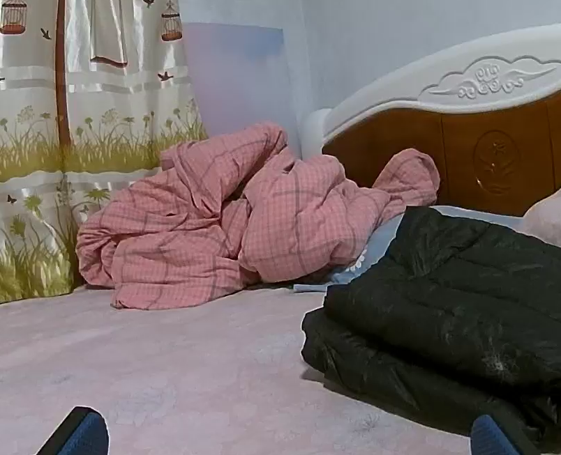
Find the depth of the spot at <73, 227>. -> 42.2 inches
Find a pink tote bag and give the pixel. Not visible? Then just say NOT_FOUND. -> NOT_FOUND
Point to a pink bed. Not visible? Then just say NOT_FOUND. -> <220, 449>
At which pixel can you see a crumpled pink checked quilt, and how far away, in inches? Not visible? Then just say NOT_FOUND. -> <234, 226>, 35.9 inches
